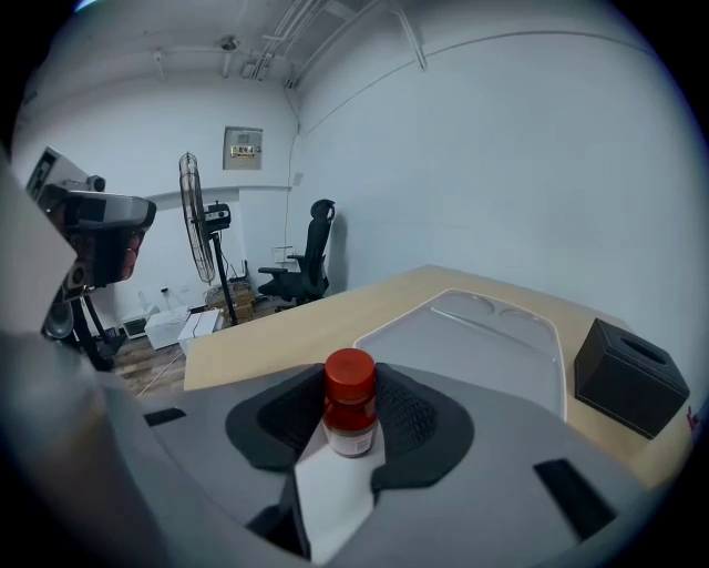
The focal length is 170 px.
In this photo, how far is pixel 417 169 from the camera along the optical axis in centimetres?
84.0

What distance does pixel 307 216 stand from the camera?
1815mm

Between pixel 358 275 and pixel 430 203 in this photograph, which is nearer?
pixel 430 203

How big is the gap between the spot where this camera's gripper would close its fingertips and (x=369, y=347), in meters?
0.168

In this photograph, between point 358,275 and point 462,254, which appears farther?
point 358,275

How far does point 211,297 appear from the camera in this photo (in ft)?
4.854

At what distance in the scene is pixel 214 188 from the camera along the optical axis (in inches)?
54.00

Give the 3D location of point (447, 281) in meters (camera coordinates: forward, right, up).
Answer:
(0.618, 0.372, -0.001)

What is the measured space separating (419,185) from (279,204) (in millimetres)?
1725

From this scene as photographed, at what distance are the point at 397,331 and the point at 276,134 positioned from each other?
8.231ft

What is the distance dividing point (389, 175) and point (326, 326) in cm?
106.5

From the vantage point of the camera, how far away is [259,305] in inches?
75.08

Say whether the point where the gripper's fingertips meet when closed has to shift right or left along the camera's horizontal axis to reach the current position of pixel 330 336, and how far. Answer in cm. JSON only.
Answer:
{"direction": "left", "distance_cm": 3.7}

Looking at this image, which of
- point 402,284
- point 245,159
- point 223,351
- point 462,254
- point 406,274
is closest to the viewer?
point 223,351

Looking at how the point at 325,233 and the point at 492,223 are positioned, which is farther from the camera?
the point at 325,233

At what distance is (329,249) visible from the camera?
5.432 ft

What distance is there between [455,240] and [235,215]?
85.11 inches

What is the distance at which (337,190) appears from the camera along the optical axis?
1.382 meters

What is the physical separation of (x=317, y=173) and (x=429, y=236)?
4.440 ft

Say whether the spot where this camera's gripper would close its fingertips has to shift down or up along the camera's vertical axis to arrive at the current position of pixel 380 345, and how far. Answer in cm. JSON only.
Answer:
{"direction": "down", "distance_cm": 5.5}

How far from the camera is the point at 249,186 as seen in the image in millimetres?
1620

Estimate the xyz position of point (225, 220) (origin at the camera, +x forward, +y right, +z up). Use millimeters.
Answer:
(791, -734, 347)

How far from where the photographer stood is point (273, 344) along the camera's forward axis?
0.276 metres

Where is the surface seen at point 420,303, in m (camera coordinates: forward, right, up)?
(0.436, 0.181, -0.061)

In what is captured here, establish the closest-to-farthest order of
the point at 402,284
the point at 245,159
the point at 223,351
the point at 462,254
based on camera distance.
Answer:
the point at 223,351 < the point at 402,284 < the point at 462,254 < the point at 245,159

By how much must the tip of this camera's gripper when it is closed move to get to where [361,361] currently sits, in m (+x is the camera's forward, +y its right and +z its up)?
(-0.006, 0.012, 0.002)

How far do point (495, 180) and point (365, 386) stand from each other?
95.1cm
